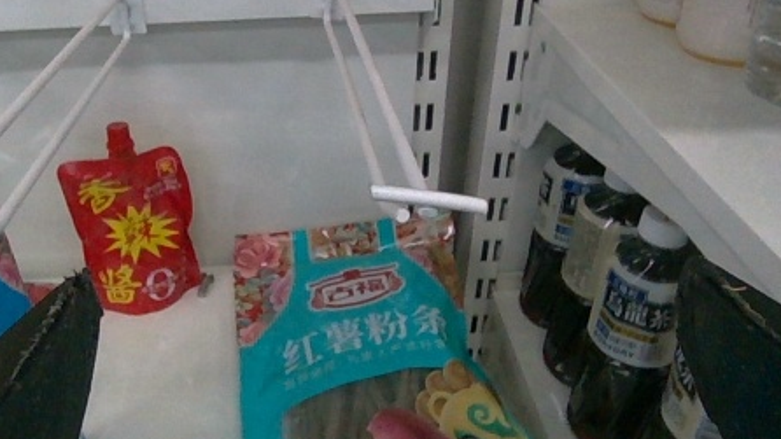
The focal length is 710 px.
[request] How wide does the hand have to open to take the red pouch at (126, 198)? Measure in mm. Format: JSON
[reply] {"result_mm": 93}
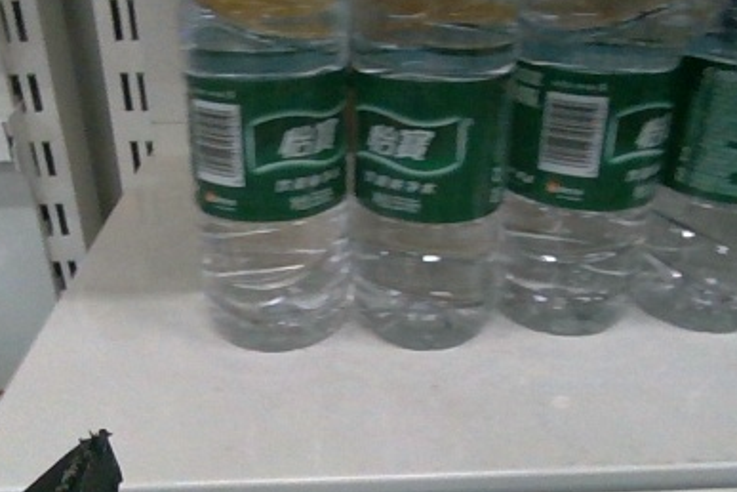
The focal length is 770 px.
[request] How wide does the hand have to open to take the green label at (267, 136)? Measure in mm. Format: JSON
[reply] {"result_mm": 57}
